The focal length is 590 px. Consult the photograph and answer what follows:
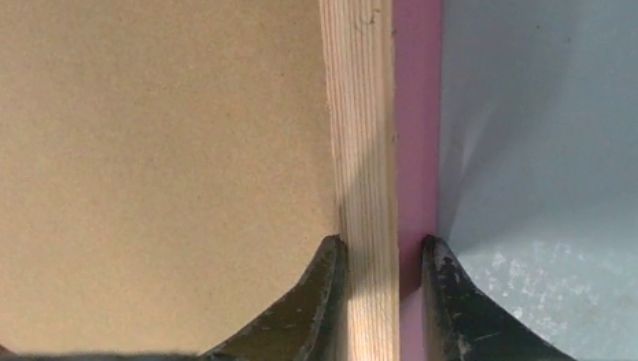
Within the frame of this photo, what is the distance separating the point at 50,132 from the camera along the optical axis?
22.8 cm

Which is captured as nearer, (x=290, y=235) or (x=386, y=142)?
(x=386, y=142)

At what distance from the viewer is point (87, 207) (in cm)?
24.1

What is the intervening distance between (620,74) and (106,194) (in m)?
0.18

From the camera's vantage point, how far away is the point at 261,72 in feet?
0.47

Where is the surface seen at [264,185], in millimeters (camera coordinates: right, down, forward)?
(-14, 2, 166)

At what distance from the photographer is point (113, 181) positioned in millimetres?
218

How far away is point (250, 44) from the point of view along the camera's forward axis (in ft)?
0.47

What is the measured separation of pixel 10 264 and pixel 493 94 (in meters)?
0.30

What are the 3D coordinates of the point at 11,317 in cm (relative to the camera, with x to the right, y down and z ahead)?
(-18.3, 8.3, 37.9)

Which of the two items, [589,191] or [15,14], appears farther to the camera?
[15,14]

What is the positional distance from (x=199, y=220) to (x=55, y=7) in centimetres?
7.7

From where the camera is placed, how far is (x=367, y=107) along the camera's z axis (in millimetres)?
116

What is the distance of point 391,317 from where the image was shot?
0.09 meters

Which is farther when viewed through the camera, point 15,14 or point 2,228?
point 2,228

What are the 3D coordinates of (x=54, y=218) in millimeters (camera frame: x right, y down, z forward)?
(-111, 16, 264)

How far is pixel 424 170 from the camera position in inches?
5.11

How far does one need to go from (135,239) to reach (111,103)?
0.06m

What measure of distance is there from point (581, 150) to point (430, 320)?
0.05m

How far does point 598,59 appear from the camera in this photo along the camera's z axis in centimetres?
10.0

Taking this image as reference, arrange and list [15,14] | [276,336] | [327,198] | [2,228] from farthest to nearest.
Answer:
[2,228]
[15,14]
[327,198]
[276,336]

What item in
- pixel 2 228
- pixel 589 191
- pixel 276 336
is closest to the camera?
pixel 276 336
